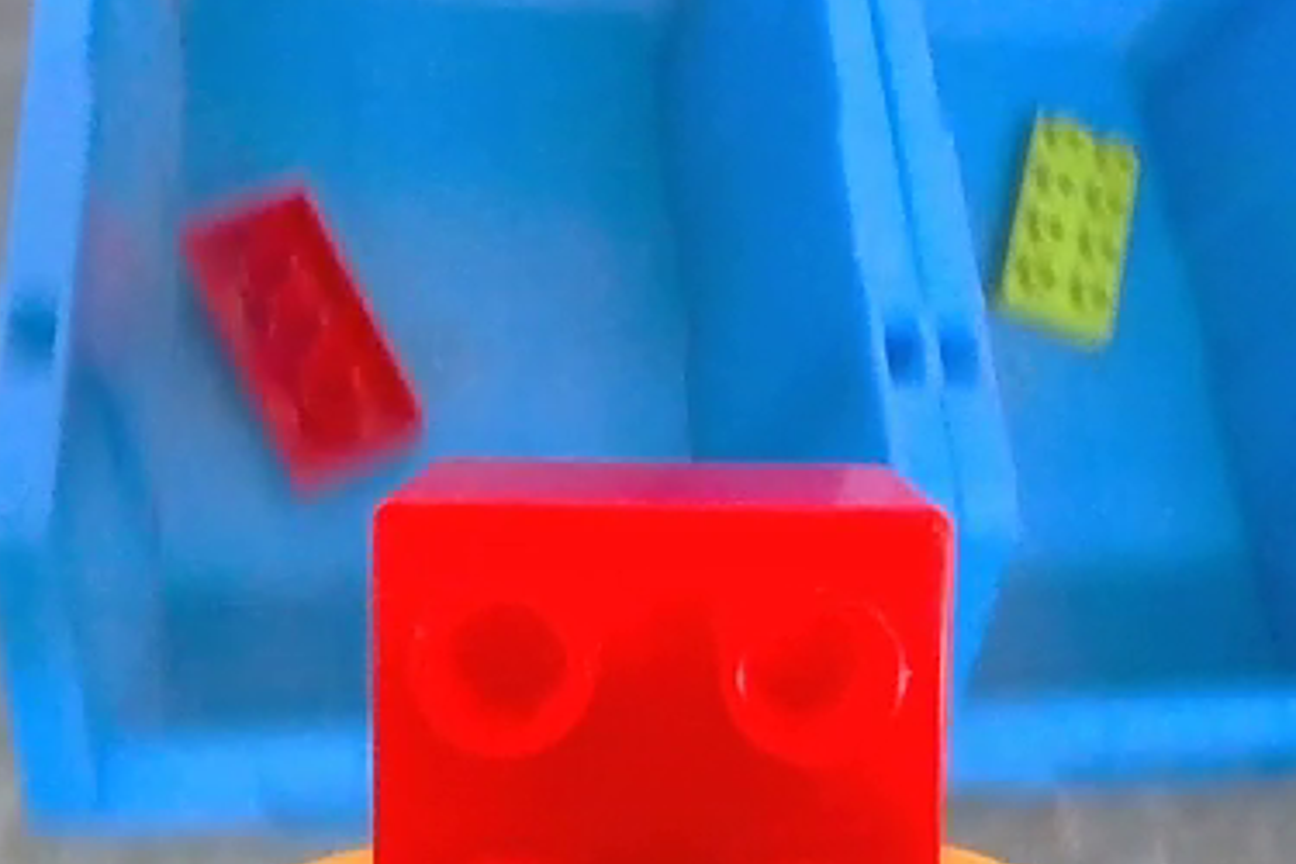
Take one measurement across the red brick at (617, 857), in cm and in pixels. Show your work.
Physical size ≈ 2.8 cm
Edge pixels: (374, 855), (938, 861)
Size in pixels = √((938 − 374)² + (861 − 855)²) = 564 px
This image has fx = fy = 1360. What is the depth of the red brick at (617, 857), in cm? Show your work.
Distance = focal length × physical size ÷ size in pixels = 1360 × 2.8 ÷ 564 = 6.8 cm
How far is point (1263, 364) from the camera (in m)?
0.361
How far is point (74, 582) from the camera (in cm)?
20.9
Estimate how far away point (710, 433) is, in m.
0.323
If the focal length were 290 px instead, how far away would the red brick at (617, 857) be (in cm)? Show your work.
Distance = focal length × physical size ÷ size in pixels = 290 × 2.8 ÷ 564 = 1.4 cm
